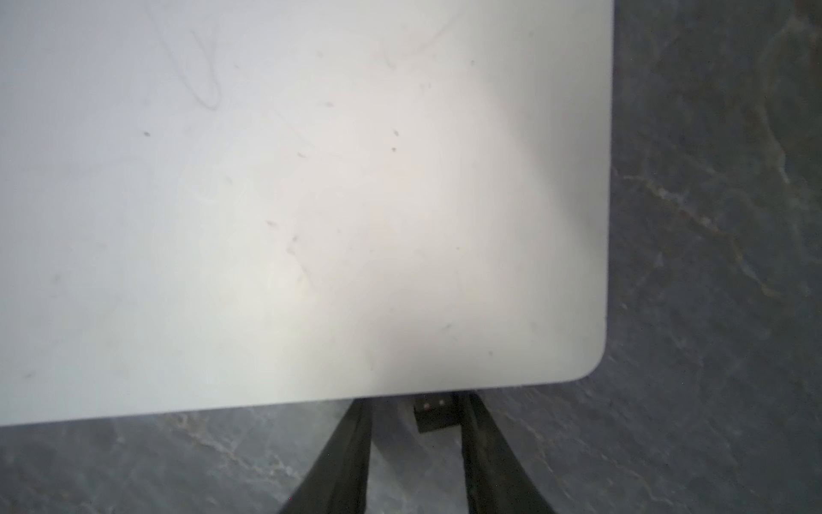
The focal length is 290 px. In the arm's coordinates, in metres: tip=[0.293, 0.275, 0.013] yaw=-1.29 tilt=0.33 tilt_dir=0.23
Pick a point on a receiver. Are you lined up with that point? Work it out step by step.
Receiver: at (433, 416)
Where the gripper would land: (415, 414)
Gap right in the image ~ 0.006 m
Gap up in the image ~ 0.001 m
Image right, in the arm's axes = (cos(yaw), sin(yaw)) = (cos(-1.29), sin(-1.29)) = (0.277, -0.961)
Image up, in the arm's axes = (-sin(yaw), cos(yaw)) = (0.961, 0.277)
Move = gap right * image right + gap up * image up = 0.006 * (0.277, -0.961) + 0.001 * (0.961, 0.277) = (0.003, -0.005) m
Target = tip + move = (0.293, 0.275) + (0.003, -0.005) = (0.296, 0.270) m
Length of the move = sqrt(0.003**2 + (-0.005)**2) = 0.006 m
Lined up (within 0.02 m)? 0.006 < 0.02, so yes
